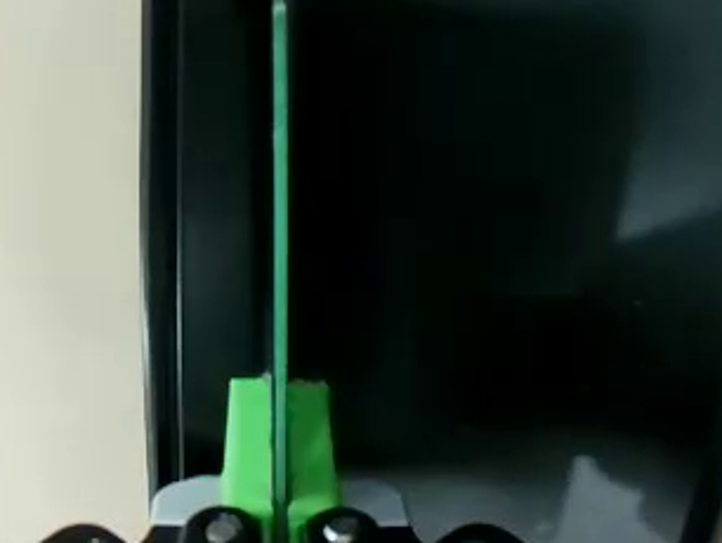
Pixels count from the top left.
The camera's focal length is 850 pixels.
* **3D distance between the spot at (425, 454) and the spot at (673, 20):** 4.0 in
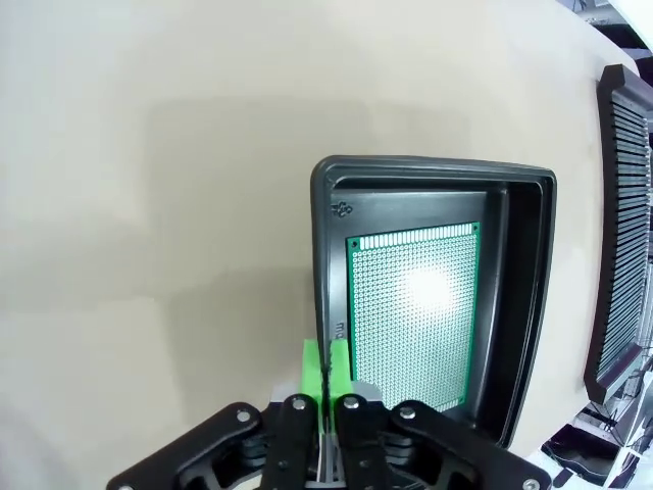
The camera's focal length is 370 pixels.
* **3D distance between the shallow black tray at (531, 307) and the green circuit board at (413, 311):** 2.6 in
